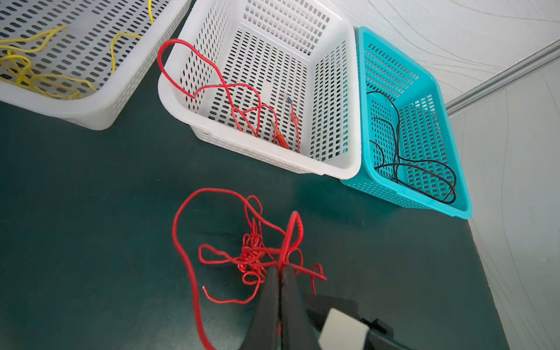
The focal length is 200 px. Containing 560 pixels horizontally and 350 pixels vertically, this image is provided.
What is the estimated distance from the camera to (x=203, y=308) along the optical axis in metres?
0.234

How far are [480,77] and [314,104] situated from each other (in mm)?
535

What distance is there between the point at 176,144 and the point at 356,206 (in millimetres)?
333

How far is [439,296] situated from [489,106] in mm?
527

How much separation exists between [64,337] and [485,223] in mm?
840

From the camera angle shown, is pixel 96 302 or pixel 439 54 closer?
pixel 96 302

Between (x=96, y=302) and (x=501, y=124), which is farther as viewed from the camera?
(x=501, y=124)

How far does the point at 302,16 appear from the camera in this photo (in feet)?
1.298

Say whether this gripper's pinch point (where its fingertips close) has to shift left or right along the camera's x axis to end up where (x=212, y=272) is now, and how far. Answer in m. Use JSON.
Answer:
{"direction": "left", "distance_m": 0.082}

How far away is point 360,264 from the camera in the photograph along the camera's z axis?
0.344 m

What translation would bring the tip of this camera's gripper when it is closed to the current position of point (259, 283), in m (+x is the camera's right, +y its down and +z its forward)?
(-0.023, 0.093, 0.169)

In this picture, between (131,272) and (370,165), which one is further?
(370,165)

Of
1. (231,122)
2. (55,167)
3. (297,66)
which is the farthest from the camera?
(297,66)

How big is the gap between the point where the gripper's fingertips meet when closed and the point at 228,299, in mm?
194

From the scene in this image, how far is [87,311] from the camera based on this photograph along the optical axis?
0.639 feet

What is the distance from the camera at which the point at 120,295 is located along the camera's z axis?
208mm

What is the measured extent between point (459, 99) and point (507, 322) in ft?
1.867

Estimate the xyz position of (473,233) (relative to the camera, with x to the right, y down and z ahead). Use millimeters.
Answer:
(551, 169, 548)

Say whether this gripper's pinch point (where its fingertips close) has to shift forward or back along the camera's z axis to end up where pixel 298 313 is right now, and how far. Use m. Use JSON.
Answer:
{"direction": "back", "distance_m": 0.028}

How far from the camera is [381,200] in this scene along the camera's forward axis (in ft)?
1.377

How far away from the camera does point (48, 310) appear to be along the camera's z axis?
0.185m

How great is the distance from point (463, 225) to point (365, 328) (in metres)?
0.554

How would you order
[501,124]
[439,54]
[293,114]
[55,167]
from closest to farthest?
[55,167] → [293,114] → [439,54] → [501,124]

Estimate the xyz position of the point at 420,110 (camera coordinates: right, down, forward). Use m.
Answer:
(0.363, -0.138, 0.497)

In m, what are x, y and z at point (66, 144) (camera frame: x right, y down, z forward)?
(-0.247, -0.026, 0.230)

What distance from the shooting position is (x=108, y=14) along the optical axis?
0.978 ft

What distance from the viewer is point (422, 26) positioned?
0.440 metres
